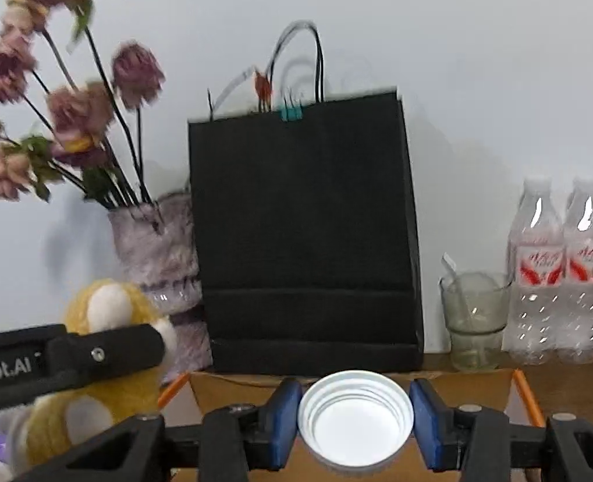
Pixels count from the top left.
**Question:** what depth is the black paper bag @ (x=305, y=228) at
Answer in millimetres. Roughly is fine.
**Answer:** 453 mm.

**Question:** Estimate depth: the white screw cap @ (x=354, y=426). Answer in millimetres. Roughly is fine.
**Answer:** 113 mm.

**Question:** For this image, determine the depth of the spot at (x=177, y=444). Answer in millimetres. Roughly is fine.
**Answer:** 87 mm.

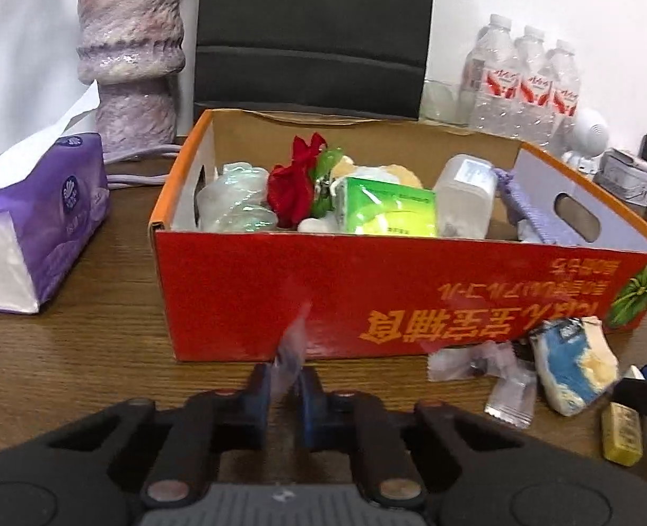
**Question:** what depth is the spot at (x=186, y=272) at
Answer in millimetres. Roughly is fine.
**Answer:** 140 mm.

**Question:** Estimate depth: the red-orange cardboard box @ (x=394, y=293). Answer in millimetres. Roughly is fine.
**Answer:** 161 mm.

**Question:** For this image, determine the depth of the spot at (x=617, y=280). Answer in millimetres. Roughly is fine.
**Answer:** 187 mm.

